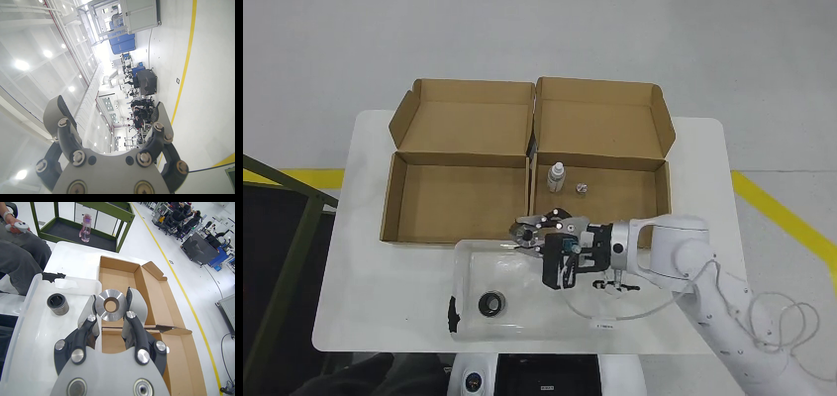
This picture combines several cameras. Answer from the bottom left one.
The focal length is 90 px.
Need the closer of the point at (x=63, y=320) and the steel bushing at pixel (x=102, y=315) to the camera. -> the steel bushing at pixel (x=102, y=315)
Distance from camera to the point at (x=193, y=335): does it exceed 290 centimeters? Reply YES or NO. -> NO
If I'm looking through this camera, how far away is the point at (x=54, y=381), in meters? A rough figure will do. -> 0.22 meters
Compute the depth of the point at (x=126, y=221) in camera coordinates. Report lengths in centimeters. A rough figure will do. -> 57 centimeters
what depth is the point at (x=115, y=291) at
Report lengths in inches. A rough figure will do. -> 5 inches
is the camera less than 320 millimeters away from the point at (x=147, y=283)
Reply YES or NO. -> NO
